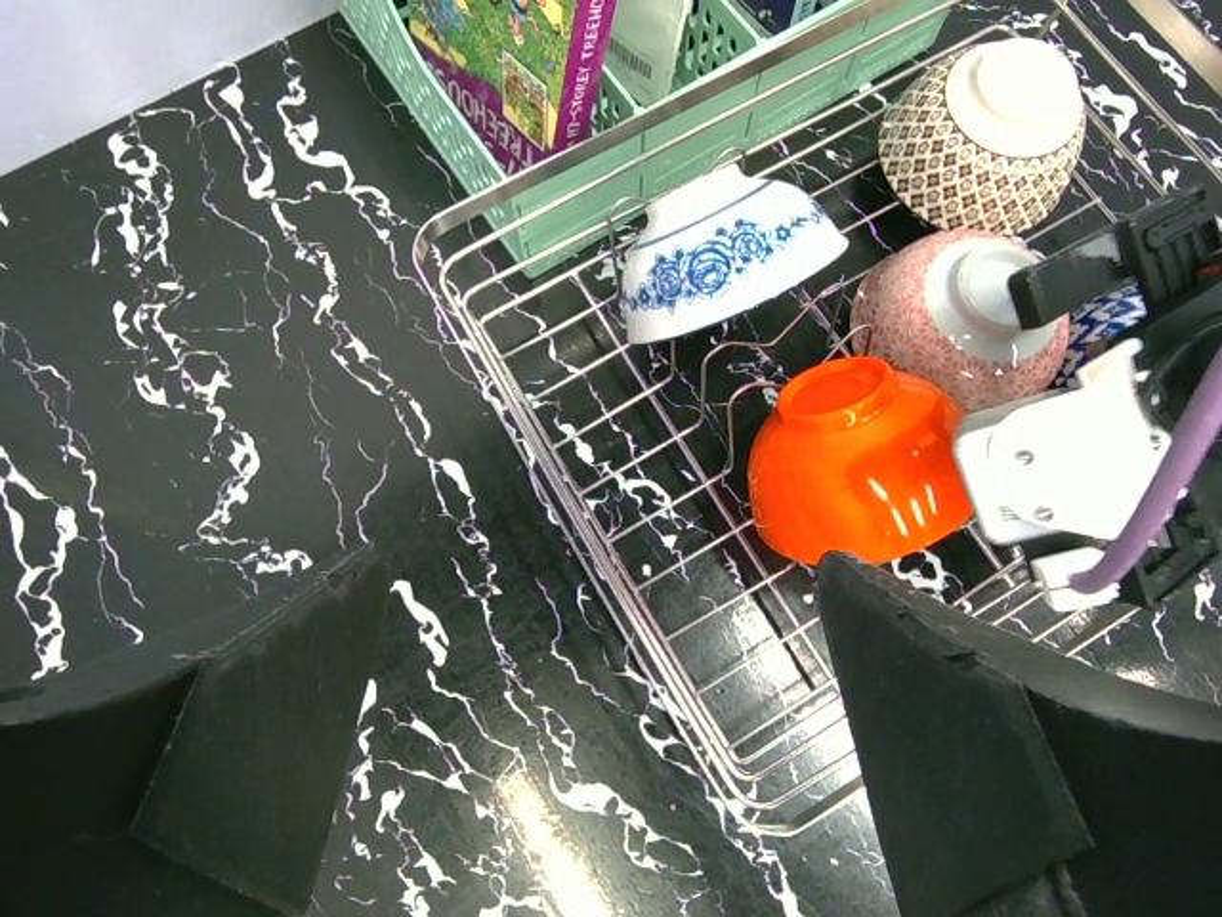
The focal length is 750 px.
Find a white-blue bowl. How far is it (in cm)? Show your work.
Location: (732, 239)
Endpoints: (623, 290), (814, 202)
Size in the image = sqrt((814 - 623)**2 + (290 - 202)**2) = 210 px
True size ~ 9.6 cm
Distance = focal length * true size / size in the image = 750 * 9.6 / 210 = 34.3 cm
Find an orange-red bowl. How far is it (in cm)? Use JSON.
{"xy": [850, 469], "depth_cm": 31.5}
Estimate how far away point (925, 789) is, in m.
0.10
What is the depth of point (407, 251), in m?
0.47
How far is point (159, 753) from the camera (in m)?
0.07
